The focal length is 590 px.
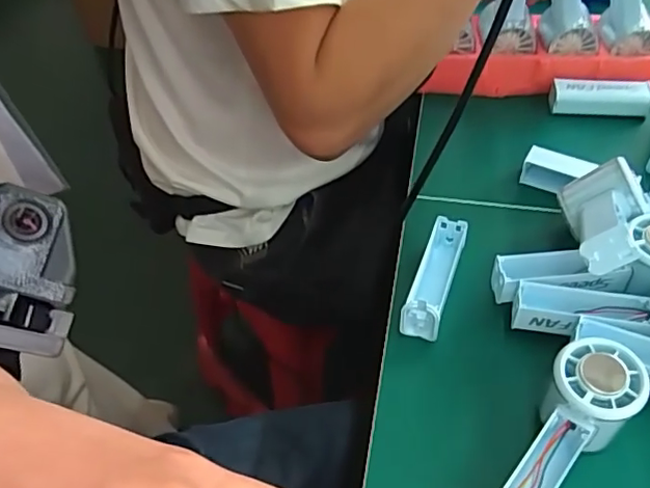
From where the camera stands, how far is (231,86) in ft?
2.05

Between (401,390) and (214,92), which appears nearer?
(401,390)

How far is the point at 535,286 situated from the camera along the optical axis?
1.356 feet

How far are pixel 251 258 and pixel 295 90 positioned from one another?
0.842 ft

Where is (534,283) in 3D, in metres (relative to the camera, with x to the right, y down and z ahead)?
(0.155, 0.030, 0.415)

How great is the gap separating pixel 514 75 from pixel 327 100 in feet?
0.82

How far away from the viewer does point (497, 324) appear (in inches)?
16.97

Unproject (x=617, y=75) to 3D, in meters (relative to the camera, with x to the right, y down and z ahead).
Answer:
(0.312, -0.178, 0.612)

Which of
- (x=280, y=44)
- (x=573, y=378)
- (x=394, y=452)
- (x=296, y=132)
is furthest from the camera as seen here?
(x=296, y=132)

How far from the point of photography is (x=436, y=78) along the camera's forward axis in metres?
0.64

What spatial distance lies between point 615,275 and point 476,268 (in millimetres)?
108

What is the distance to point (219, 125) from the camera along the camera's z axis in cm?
64.8

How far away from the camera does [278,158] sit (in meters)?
0.67

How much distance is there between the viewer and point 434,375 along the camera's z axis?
0.41 m

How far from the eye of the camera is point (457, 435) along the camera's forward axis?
0.37m

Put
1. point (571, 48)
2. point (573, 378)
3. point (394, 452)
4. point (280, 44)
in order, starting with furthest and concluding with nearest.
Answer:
1. point (571, 48)
2. point (280, 44)
3. point (394, 452)
4. point (573, 378)

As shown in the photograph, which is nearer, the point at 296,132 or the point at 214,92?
the point at 296,132

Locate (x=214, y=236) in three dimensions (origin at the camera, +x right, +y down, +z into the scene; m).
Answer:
(-0.120, -0.005, 0.694)

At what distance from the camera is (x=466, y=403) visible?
39.0cm

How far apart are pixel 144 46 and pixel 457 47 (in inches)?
12.19

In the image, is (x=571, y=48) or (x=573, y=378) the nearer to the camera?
(x=573, y=378)

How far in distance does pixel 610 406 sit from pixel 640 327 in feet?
0.27

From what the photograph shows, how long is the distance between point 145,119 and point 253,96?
0.383ft
